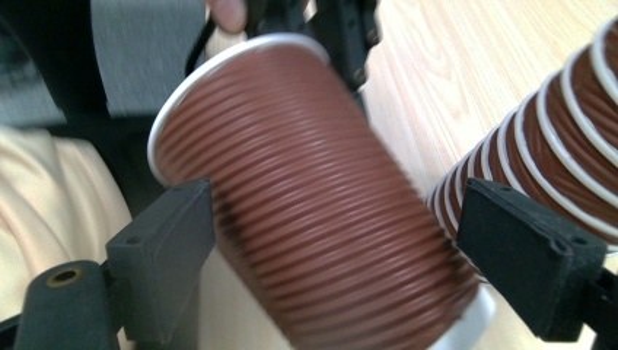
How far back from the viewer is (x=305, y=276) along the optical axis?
105mm

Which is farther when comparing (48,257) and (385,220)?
(48,257)

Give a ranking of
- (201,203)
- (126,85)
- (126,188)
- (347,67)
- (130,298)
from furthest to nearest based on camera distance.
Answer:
(126,85)
(126,188)
(347,67)
(201,203)
(130,298)

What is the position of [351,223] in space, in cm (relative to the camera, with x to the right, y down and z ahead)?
(1.5, 1.6, 10.5)

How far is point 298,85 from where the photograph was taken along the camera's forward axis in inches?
4.82

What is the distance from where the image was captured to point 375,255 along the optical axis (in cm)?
10.3

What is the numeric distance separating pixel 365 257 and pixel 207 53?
278 mm

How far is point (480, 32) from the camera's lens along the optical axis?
380 mm

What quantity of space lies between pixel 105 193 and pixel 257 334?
0.180m

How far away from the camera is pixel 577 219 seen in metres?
0.136

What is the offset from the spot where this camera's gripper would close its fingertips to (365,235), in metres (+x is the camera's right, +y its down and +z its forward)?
(0.010, 0.011, -0.008)

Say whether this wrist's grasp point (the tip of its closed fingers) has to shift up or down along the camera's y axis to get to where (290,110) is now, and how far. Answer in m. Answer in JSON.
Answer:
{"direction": "up", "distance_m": 0.032}

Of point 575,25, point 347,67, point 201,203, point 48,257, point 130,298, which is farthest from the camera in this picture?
point 575,25

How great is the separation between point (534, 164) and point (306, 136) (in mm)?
108

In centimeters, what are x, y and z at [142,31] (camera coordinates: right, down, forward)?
(-60.6, -52.9, 114.9)

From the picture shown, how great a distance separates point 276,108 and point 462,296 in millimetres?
93

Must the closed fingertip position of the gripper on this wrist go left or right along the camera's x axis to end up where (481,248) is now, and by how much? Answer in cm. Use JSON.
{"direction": "right", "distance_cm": 3.9}

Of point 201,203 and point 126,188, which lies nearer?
point 201,203

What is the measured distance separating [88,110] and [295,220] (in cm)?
47.7

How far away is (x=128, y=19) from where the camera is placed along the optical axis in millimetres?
1170

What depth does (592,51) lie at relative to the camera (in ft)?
0.412

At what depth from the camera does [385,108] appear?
307 millimetres

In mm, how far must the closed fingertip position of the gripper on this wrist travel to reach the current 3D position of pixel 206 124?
54

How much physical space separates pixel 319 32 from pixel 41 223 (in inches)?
8.98

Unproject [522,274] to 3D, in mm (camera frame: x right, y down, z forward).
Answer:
(49, 23, 71)

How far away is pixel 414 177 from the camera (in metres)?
0.273

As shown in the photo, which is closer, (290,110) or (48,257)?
(290,110)
